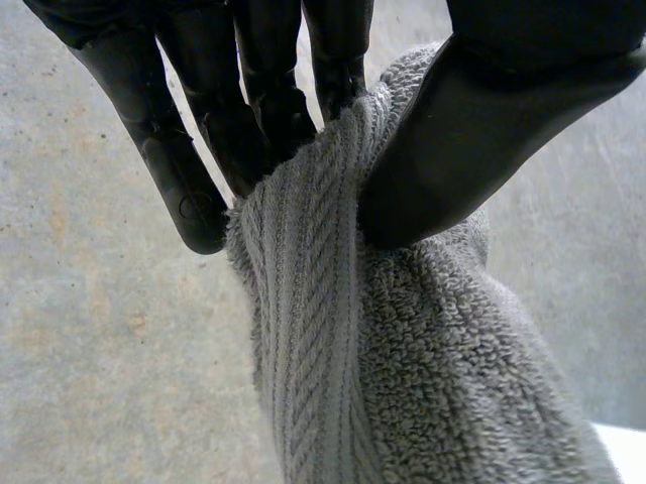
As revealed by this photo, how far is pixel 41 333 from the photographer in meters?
0.592

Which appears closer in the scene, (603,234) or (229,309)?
(229,309)

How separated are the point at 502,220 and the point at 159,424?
89.2cm

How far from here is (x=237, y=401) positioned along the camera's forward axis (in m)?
0.675

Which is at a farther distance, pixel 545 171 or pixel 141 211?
pixel 545 171

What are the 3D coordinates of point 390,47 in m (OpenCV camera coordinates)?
(0.160, -0.478, 0.952)

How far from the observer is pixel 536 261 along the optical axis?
3.387 ft

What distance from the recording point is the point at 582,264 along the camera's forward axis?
1.096 meters

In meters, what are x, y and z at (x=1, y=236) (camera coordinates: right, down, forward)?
(-0.495, -0.014, 0.602)

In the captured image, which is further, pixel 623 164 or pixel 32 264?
pixel 623 164

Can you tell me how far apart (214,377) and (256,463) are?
0.526ft

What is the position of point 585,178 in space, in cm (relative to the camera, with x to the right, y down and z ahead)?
(78.8, -20.0, 118.1)

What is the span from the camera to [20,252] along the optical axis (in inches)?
23.89

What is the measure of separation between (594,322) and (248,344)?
93.6 centimetres

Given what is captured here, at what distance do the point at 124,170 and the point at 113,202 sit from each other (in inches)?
2.37

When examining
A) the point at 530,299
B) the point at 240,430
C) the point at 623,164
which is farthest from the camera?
the point at 623,164

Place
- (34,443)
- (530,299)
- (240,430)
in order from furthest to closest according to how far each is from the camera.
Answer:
(530,299)
(240,430)
(34,443)

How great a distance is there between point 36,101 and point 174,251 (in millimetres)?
341

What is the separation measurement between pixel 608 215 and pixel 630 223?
10.2cm

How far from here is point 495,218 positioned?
1.012 m

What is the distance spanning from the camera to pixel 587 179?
1.184 metres

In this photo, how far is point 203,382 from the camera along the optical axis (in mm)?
662

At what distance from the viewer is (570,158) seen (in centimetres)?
117.7
